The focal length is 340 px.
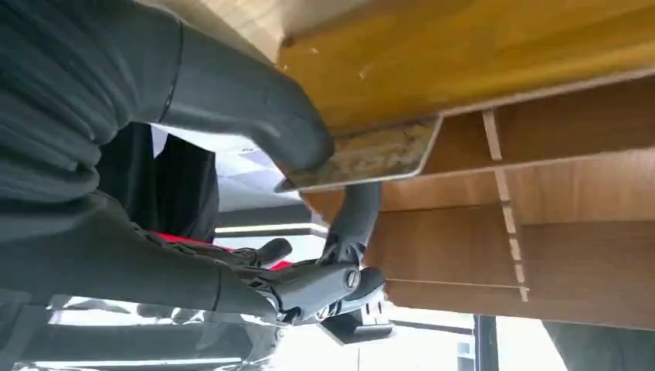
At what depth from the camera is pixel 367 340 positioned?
117.9 centimetres

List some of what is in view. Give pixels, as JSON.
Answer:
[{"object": "wooden divided tray", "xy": [541, 194]}, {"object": "worn beige card", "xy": [370, 154]}]

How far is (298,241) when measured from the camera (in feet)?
11.432

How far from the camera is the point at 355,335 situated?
1146mm

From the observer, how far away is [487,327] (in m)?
3.029
